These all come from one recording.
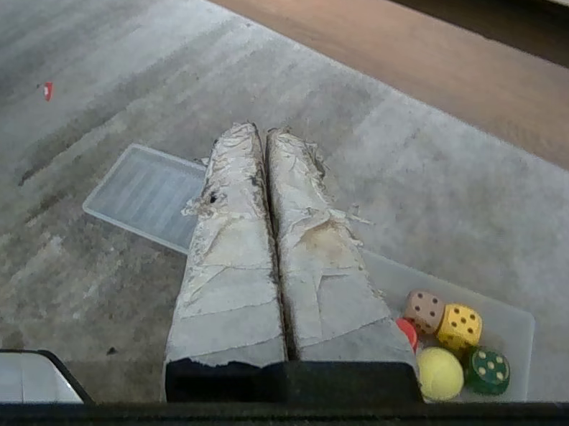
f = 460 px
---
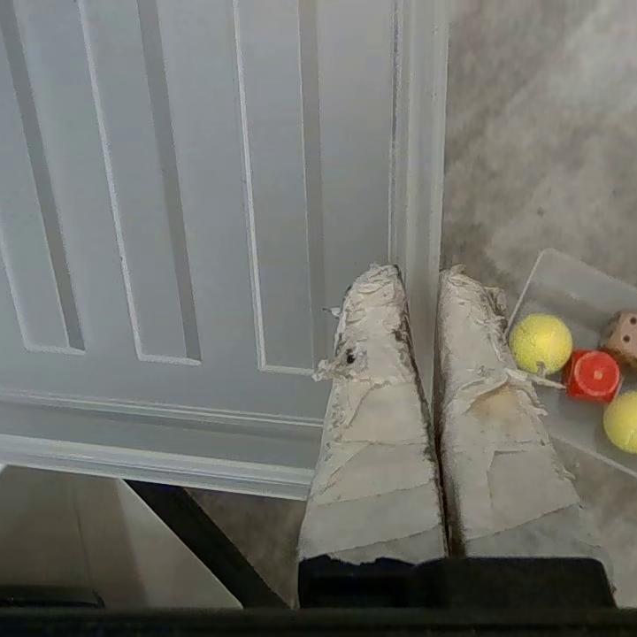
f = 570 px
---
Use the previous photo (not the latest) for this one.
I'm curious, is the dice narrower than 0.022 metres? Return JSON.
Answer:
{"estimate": false}
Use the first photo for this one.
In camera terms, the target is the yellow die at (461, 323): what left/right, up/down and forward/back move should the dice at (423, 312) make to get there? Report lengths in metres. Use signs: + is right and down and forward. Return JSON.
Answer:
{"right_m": 0.049, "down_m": 0.011, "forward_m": -0.015}
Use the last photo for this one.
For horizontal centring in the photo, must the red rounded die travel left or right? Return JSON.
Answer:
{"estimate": "left"}
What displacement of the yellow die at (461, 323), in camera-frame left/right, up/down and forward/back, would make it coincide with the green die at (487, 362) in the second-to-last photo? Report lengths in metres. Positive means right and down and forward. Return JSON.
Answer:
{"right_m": 0.017, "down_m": 0.042, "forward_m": -0.035}
